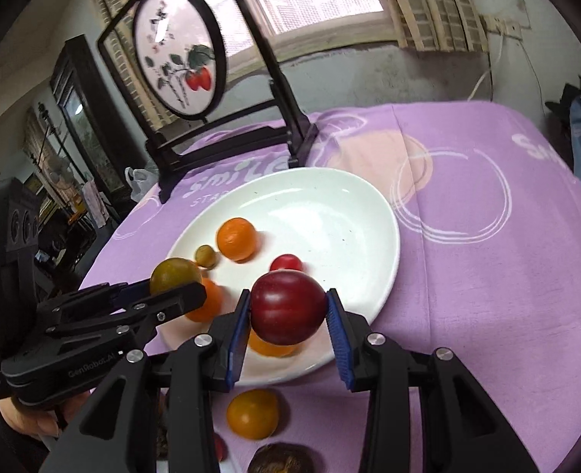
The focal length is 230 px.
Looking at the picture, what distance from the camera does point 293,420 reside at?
0.13 meters

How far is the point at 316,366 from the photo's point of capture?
0.12 metres

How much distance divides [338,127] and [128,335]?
1.394 feet

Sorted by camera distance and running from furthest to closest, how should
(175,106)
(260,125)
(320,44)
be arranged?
(320,44)
(260,125)
(175,106)

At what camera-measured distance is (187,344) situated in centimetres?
7.2

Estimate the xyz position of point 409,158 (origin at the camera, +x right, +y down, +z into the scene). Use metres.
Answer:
(0.147, -0.096, 0.252)

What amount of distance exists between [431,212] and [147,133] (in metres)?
0.57

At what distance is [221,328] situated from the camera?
0.09 metres

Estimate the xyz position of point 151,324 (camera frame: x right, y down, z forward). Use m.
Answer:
(-0.075, 0.047, 0.103)

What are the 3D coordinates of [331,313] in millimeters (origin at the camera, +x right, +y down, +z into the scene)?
(19, 36, 104)

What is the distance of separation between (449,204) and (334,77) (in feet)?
2.73

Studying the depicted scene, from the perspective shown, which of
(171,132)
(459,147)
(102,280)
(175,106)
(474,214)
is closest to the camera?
(474,214)

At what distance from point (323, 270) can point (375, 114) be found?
32.1 centimetres

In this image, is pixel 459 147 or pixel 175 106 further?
pixel 175 106

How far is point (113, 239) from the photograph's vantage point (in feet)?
1.41

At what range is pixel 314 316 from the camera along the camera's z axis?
0.10m

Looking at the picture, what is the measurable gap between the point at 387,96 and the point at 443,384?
998 mm

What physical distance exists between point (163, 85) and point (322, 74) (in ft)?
2.17

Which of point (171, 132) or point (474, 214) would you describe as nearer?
point (474, 214)

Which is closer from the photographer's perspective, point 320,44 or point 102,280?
point 102,280

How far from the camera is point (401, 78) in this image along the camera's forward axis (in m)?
0.68

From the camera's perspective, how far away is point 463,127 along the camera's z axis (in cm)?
25.4

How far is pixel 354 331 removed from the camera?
0.280 feet
